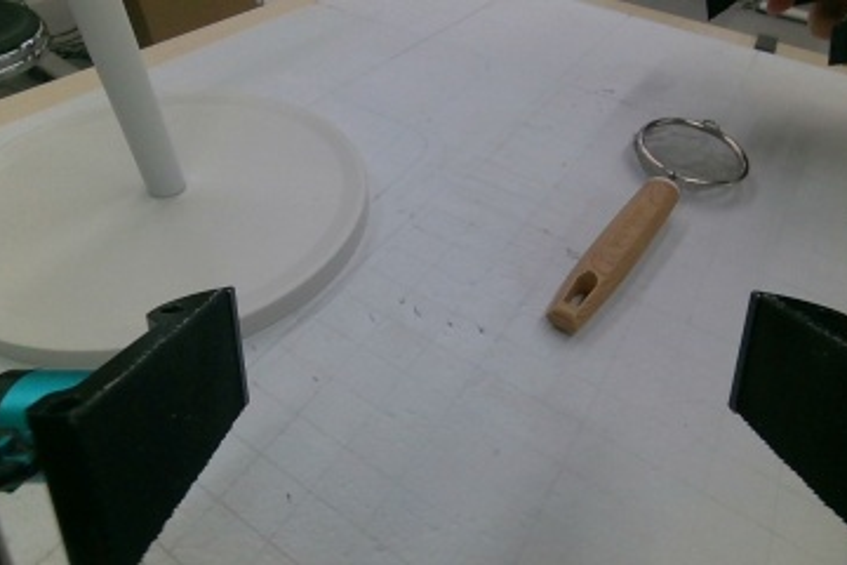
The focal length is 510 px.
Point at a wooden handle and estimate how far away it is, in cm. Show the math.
Location: (608, 260)
Edges: (596, 241), (630, 267)
Size in the image = √((630 - 596)² + (267 - 241)²) = 43 px
True size ≈ 2.1 cm
Distance from the camera = focal length × true size / size in the image = 510 × 2.1 / 43 = 24.9 cm
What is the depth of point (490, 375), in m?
0.218
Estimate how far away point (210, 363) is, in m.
0.084
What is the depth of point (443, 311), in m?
0.240
